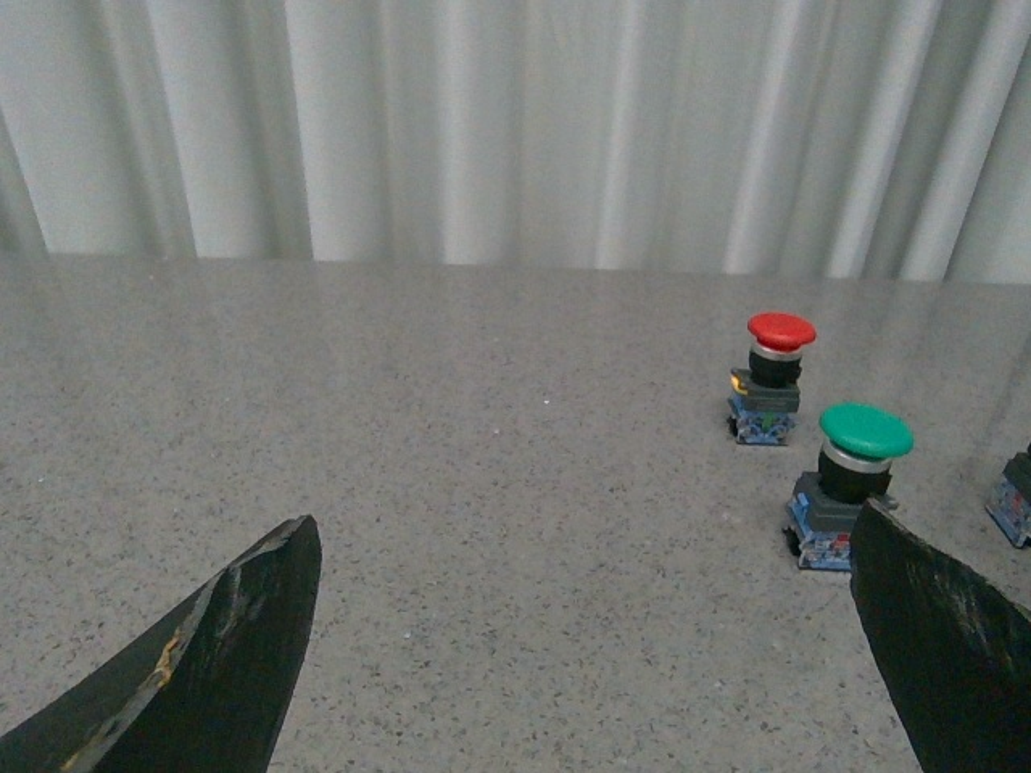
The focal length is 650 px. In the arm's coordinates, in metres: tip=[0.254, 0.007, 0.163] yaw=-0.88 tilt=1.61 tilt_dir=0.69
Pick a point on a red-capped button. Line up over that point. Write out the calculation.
Red-capped button: pixel (778, 330)
Spot straight below the gripper: below the picture
Gap right in the picture ≈ 0.148 m
Gap up in the picture ≈ 0.263 m
Picture right, in the arm's axes = (cos(yaw), sin(yaw)) = (cos(-0.88), sin(-0.88)) = (0.637, -0.771)
Picture up, in the arm's axes = (-sin(yaw), cos(yaw)) = (0.771, 0.637)
Move = gap right * picture right + gap up * picture up = 0.148 * (0.637, -0.771) + 0.263 * (0.771, 0.637) = (0.297, 0.053) m
Goal = tip + move = (0.254, 0.007) + (0.297, 0.053) = (0.551, 0.060) m
Distance to move = sqrt(0.297^2 + 0.053^2) = 0.302 m
Lined up to begin with (within 0.02 m)? 0.302 >= 0.02, so no
